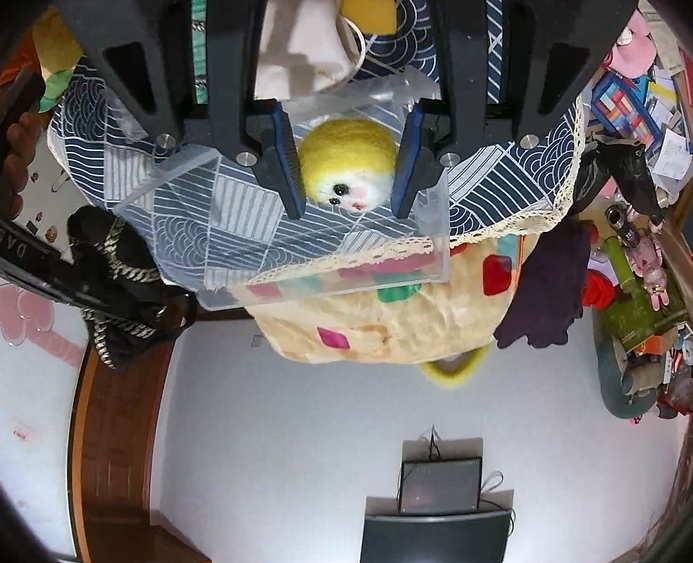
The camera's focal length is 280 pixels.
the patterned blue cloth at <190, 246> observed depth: 11.6 in
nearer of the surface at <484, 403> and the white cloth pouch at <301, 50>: the white cloth pouch at <301, 50>
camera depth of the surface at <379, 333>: 26.8 in
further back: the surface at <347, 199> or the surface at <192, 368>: the surface at <192, 368>
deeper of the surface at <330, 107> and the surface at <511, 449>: the surface at <511, 449>
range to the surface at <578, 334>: 44.9 in
